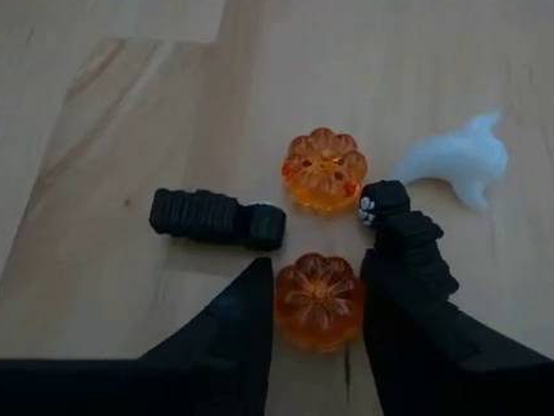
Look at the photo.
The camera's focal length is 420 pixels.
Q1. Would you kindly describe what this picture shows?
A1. A dark gripper reaches over a wooden surface holding two translucent orange pumpkin-like pieces, two small black figures and a pale dolphin-shaped figure.

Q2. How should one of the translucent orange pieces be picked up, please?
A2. Gently, by its sides.

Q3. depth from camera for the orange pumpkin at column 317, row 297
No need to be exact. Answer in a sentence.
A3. From the viewpoint of this photo, the orange pumpkin at column 317, row 297 is 4 inches away.

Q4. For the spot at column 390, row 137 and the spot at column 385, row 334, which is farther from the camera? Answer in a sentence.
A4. Of the spot at column 390, row 137 and the spot at column 385, row 334, the one with the larger depth is the spot at column 390, row 137.

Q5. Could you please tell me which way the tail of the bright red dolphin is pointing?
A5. The dolphin-shaped figure is actually a pale whitish-blue, not bright red.

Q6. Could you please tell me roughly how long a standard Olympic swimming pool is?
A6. An Olympic swimming pool is 50 metres long.

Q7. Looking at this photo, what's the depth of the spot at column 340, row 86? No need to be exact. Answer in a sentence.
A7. Relative to the camera, the spot at column 340, row 86 sits at a depth of 5 inches.

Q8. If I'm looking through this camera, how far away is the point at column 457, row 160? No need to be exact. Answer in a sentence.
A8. The camera is separated from the point at column 457, row 160 by 4 inches.

